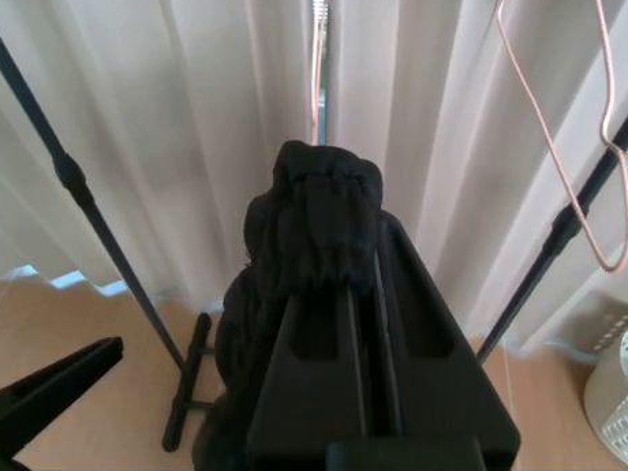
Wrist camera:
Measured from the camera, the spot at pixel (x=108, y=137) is 36.5 in away.
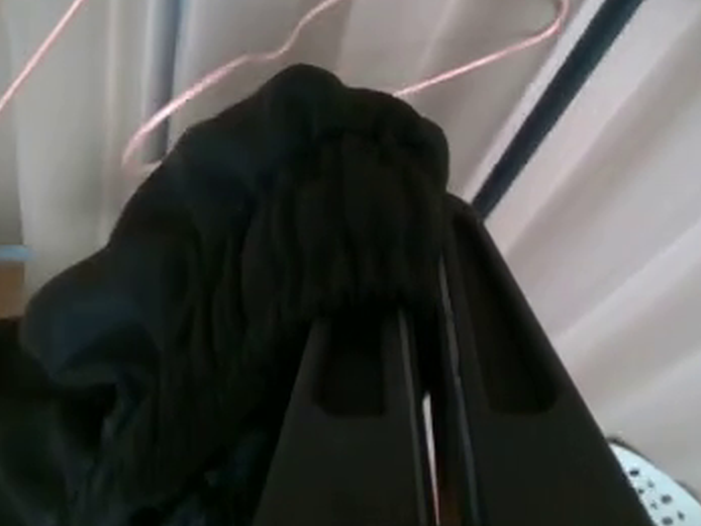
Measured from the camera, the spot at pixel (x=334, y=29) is 26.5 in away.
